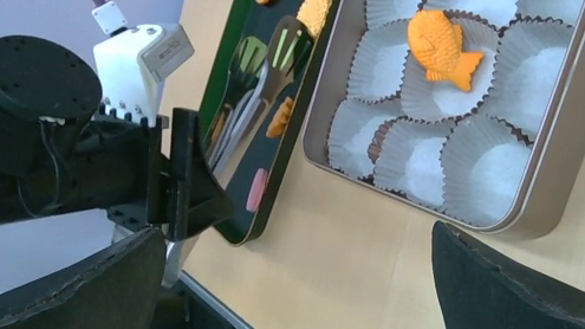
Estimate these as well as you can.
Suppose the orange fish cookie at <435, 39> is to be moved into the pink cookie at <259, 181>'s column of the photo. Is the needed shift toward the left?
A: no
B: yes

B: yes

Relative to the pink cookie at <259, 181>, is a leftward gripper move in the camera view a move away from or toward it?
A: toward
B: away from

A: toward

Would the orange fish cookie at <435, 39> need a longer hook than the pink cookie at <259, 181> to pull it in to the camera?
A: no
B: yes

A: no

If the two vertical halves of the frame changed places, would the orange fish cookie at <435, 39> be found to the left of the centre line?
A: no
B: yes

B: yes

